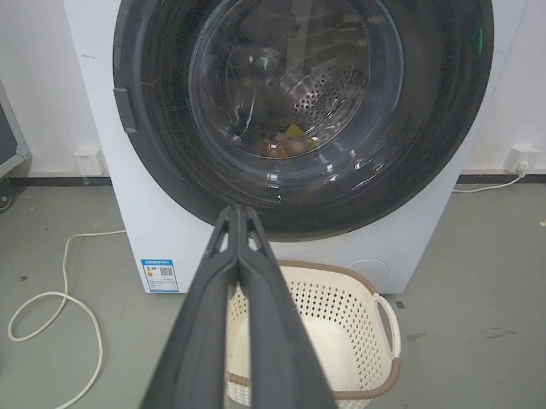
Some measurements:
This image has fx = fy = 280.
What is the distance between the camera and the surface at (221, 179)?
~46.6 centimeters
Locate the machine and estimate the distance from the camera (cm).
(147, 227), 53.0 centimeters
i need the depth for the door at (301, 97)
~44.2 centimeters
